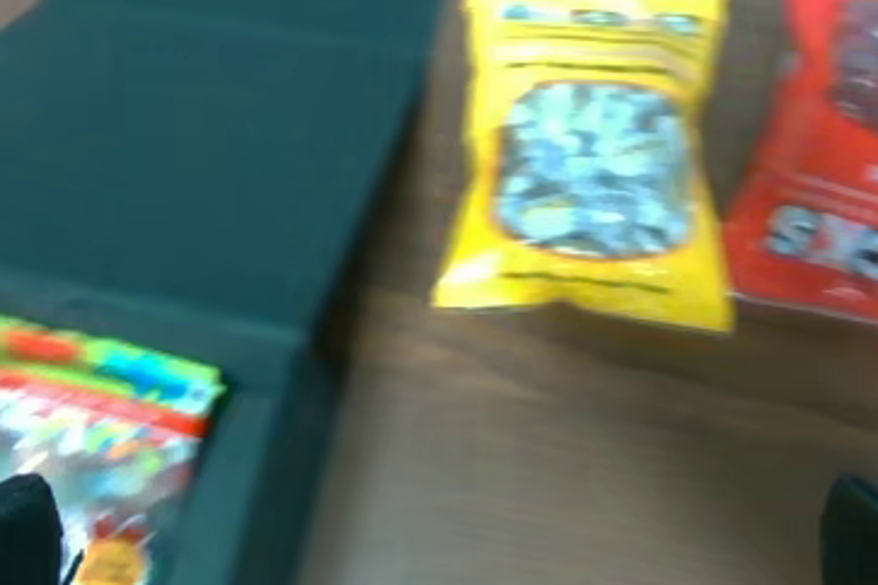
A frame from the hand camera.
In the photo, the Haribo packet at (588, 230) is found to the right of the gripper.
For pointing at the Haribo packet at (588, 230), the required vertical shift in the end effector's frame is down.
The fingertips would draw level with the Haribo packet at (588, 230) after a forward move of 8.3 inches.
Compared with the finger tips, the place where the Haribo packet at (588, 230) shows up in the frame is higher.
